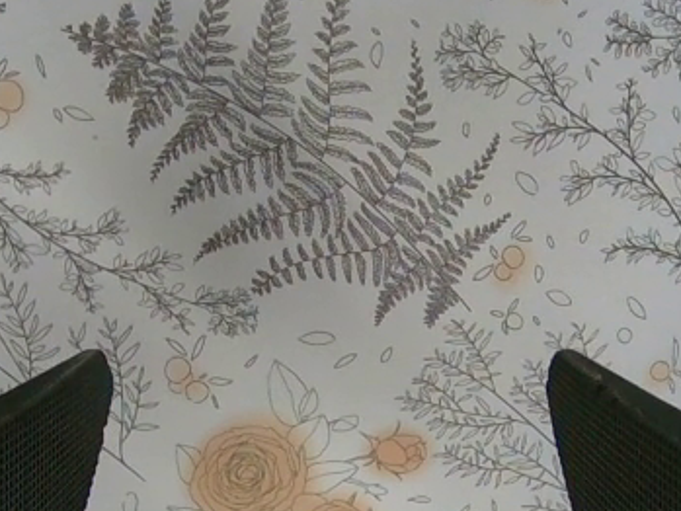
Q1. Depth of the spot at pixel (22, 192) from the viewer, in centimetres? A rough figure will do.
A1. 25cm

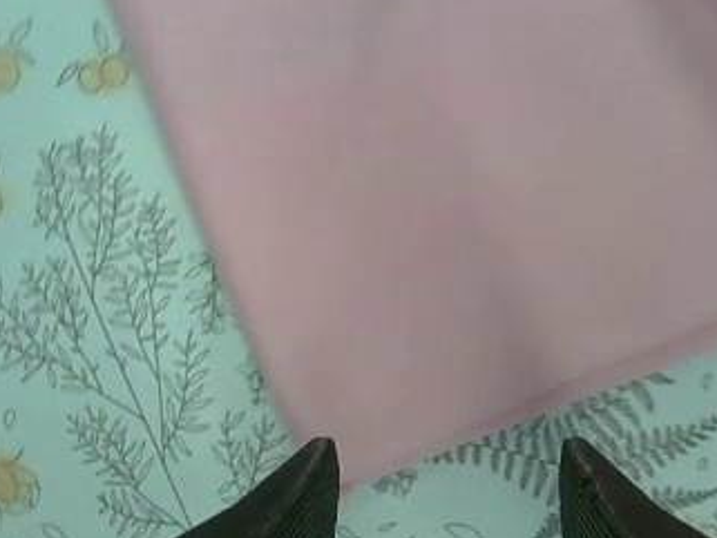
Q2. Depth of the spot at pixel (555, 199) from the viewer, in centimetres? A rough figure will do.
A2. 27cm

